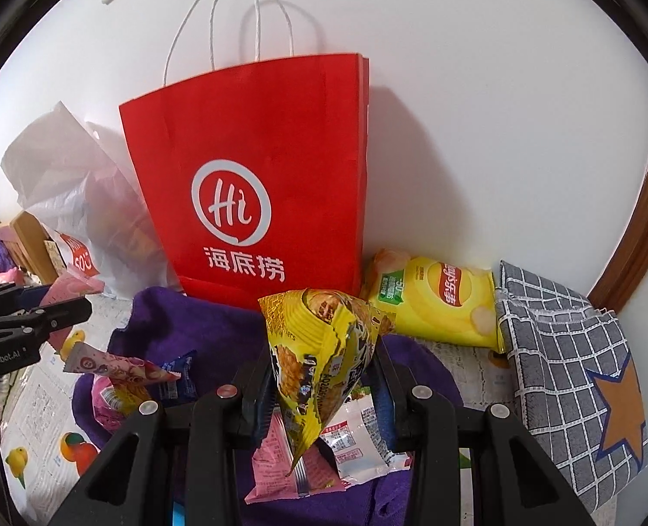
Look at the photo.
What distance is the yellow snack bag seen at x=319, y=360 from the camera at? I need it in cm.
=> 7.3 cm
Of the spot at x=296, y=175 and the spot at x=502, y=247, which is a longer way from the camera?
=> the spot at x=502, y=247
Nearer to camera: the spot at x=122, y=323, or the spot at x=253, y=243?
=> the spot at x=253, y=243
